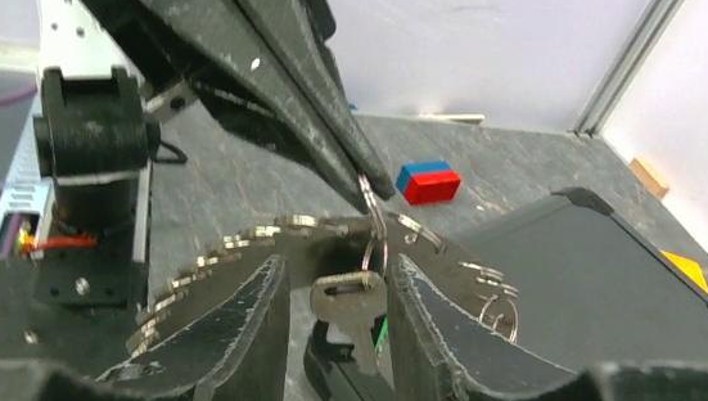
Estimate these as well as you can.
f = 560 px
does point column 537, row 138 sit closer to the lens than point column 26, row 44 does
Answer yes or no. no
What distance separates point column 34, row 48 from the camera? ~26.6 inches
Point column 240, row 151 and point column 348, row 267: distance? ~19.6 inches
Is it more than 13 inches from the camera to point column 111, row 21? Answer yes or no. no
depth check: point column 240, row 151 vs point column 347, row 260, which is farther point column 240, row 151
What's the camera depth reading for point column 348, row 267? ~6.7 inches
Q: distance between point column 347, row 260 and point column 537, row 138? ~29.8 inches
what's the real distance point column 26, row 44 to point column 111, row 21 ~24.4 inches
